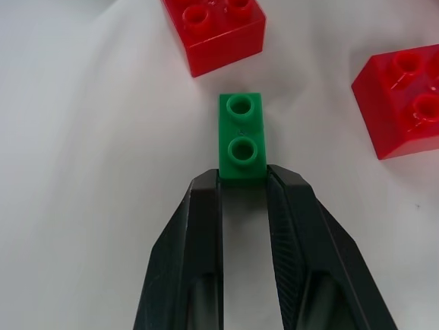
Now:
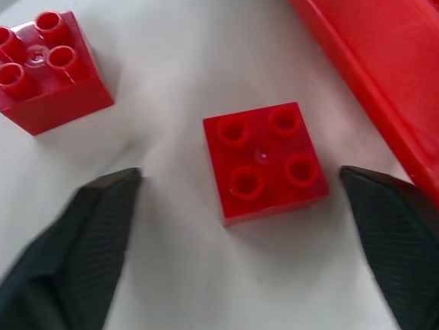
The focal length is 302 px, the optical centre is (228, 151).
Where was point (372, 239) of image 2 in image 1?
on the gripper
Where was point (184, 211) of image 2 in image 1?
[335, 145]
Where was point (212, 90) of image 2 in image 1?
[348, 41]
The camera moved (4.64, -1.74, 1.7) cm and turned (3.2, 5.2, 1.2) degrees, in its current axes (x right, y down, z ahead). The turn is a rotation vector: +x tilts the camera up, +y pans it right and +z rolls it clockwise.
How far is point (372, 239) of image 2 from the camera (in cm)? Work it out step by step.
Same point in image 1: it moves with the camera, so can't triangulate
Depth ≈ 7.9 cm
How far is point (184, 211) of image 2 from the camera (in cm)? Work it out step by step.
Same point in image 1: (335, 145)
Lens distortion: small
With the camera's turn undone = (335, 145) rotated by (-3.2, -5.2, -1.2) degrees = (305, 160)
Parallax in x = 305 − 184 = 121 px
Pixels from centre = 305 − 228 = 77 px
Depth = (focal length × move right − pixels from centre × move ahead) / parallax = (302 × 4.64 − 77 × 1.7) / 121 = (1401.28 − 130.9) / 121 = 1270.38 / 121 = 10.5 cm
